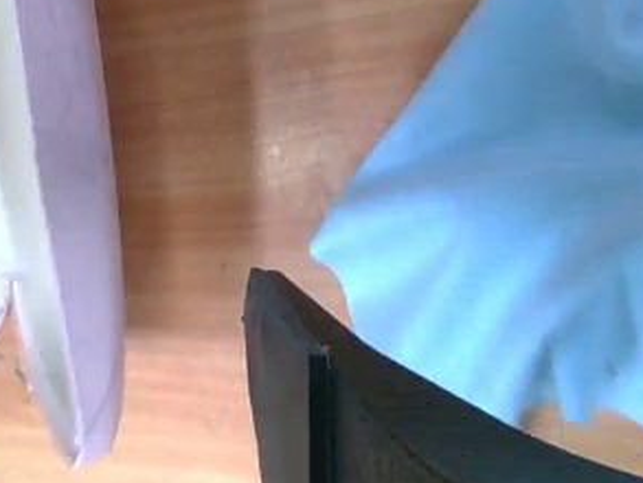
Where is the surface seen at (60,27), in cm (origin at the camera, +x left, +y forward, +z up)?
(4.3, 15.1, 3.6)

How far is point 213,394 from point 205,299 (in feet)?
0.08

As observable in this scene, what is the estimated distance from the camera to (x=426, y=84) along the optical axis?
17.3cm

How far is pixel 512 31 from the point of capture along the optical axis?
0.16 metres

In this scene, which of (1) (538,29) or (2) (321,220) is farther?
(2) (321,220)

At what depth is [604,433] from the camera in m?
0.20

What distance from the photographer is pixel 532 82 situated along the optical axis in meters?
0.16

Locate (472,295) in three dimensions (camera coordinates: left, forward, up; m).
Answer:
(-0.025, 0.175, -0.009)

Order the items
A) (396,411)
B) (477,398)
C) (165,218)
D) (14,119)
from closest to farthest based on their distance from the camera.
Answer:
(396,411)
(14,119)
(477,398)
(165,218)

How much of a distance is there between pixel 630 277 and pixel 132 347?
4.41 inches

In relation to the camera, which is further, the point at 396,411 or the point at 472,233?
the point at 472,233

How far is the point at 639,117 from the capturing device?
0.506 ft

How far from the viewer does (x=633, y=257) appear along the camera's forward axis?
176mm

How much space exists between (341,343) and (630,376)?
92 mm

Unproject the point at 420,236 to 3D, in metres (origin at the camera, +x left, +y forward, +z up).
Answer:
(-0.017, 0.178, 0.001)

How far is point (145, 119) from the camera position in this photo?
199mm

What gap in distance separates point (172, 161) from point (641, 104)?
3.64 inches

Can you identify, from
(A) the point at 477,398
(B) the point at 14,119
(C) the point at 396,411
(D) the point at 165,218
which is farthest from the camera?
(D) the point at 165,218

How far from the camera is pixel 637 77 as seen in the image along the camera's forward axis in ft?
0.50

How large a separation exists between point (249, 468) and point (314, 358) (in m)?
0.13

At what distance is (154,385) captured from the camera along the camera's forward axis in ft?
0.76

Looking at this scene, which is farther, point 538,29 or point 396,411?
point 538,29

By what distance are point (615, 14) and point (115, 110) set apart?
10.1cm
